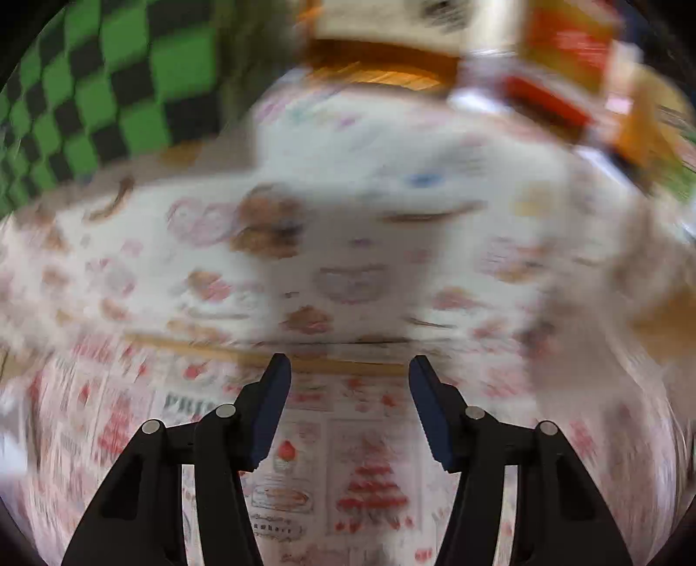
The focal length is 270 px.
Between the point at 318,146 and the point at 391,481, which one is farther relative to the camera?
the point at 391,481

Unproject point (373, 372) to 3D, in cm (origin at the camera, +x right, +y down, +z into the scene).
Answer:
(1.8, 5.4, 17.1)

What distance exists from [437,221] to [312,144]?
5.8 cm

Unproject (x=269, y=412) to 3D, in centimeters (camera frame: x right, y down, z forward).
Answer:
(-2.6, 4.1, 8.2)

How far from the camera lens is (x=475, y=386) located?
0.546 feet

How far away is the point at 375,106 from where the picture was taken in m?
0.07

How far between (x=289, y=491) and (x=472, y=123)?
0.20 meters

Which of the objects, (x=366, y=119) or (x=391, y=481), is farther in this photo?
(x=391, y=481)

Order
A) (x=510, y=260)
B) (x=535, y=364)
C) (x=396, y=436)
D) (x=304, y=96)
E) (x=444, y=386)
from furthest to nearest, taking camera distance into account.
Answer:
1. (x=535, y=364)
2. (x=396, y=436)
3. (x=510, y=260)
4. (x=444, y=386)
5. (x=304, y=96)

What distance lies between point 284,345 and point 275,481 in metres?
0.09

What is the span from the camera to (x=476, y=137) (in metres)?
0.07

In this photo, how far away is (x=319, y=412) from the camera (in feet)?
0.50

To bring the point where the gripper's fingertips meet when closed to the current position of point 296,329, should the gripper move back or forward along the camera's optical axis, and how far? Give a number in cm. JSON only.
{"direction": "forward", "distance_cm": 3.4}

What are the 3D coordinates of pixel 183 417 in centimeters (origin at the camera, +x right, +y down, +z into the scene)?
(-10.7, 8.3, 13.7)

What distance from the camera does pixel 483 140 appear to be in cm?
7.5

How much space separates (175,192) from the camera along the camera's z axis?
8.0 centimetres

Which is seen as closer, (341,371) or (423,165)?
(423,165)

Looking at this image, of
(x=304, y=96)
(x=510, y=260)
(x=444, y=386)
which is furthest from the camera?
(x=510, y=260)

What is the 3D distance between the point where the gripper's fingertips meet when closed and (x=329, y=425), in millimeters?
50

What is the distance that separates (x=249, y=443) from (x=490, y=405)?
16.4 centimetres

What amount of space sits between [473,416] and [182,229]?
131 mm

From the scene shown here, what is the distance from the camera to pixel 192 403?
144 mm

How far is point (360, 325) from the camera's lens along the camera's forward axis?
6.49 inches

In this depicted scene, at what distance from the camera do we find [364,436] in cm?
14.4

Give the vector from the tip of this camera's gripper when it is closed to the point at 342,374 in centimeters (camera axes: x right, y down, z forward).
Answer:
(-0.2, 2.0, 3.9)

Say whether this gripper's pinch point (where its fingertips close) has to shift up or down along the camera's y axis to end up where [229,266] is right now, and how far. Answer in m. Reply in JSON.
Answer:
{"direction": "up", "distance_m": 0.046}

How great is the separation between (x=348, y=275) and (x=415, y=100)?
0.08 meters
